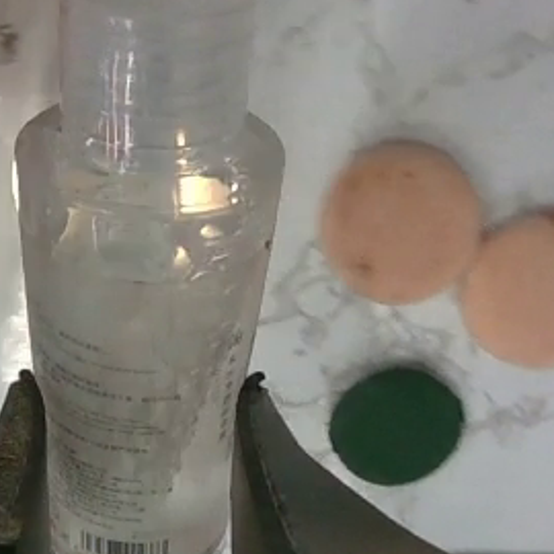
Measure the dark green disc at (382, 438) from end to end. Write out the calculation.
Real span ≈ 5.0 cm
Edge pixels: (351, 470), (439, 381)
Apparent span = √((439 - 351)² + (470 - 381)²) = 125 px
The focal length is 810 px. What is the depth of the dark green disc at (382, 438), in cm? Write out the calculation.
Depth = focal length × real span / apparent span = 810 × 5.0 / 125 = 32.4 cm
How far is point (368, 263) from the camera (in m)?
0.30
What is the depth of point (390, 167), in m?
0.29
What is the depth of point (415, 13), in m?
0.29
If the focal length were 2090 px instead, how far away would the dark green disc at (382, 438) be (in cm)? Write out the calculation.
Depth = focal length × real span / apparent span = 2090 × 5.0 / 125 = 83.6 cm
